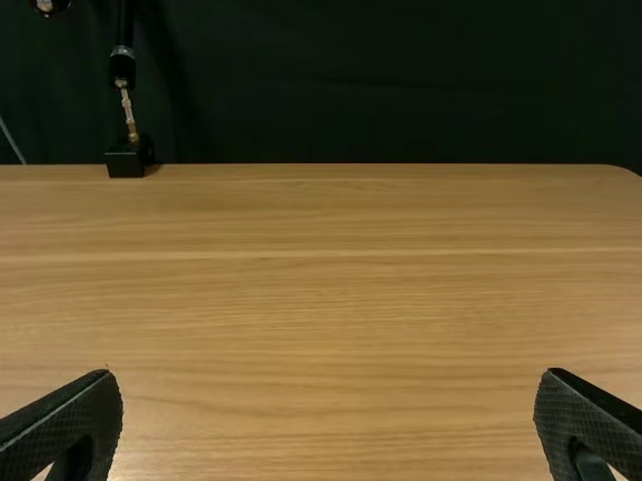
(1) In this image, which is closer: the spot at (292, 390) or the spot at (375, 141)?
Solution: the spot at (292, 390)
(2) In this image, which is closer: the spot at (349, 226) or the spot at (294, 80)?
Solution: the spot at (349, 226)
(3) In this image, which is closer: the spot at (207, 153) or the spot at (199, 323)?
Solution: the spot at (199, 323)
